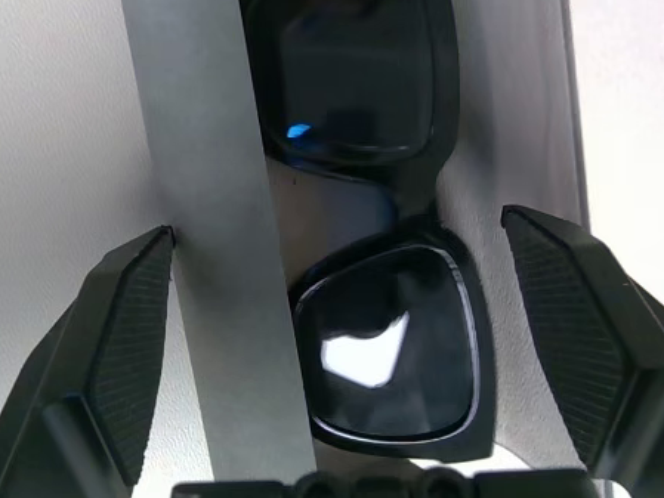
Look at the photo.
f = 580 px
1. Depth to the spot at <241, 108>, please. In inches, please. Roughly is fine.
5 in, roughly.
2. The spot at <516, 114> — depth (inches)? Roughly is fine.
6 in.
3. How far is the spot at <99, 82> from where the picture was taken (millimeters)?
The spot at <99, 82> sits about 134 mm away.
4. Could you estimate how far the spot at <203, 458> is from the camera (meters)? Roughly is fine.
The depth is 0.15 m.
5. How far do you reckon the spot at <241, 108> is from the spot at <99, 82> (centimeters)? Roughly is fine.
About 4 cm.
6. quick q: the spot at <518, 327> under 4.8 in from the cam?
no
